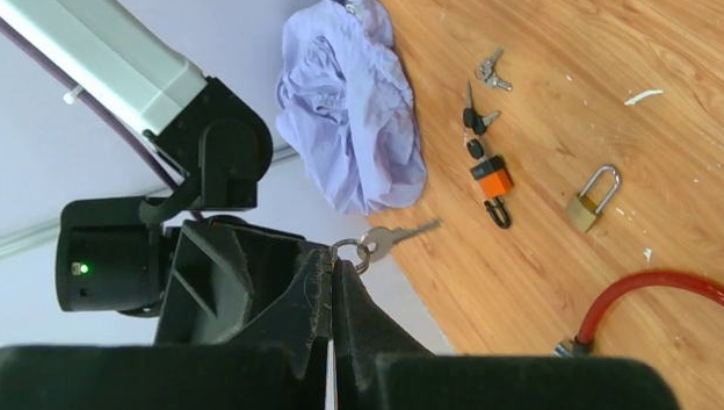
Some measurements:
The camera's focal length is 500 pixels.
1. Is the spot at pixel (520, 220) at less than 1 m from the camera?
yes
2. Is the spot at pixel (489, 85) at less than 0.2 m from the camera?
no
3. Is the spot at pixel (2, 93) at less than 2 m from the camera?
yes
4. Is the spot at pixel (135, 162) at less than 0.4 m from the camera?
no
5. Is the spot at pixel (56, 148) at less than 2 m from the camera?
yes
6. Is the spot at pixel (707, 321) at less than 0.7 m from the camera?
yes
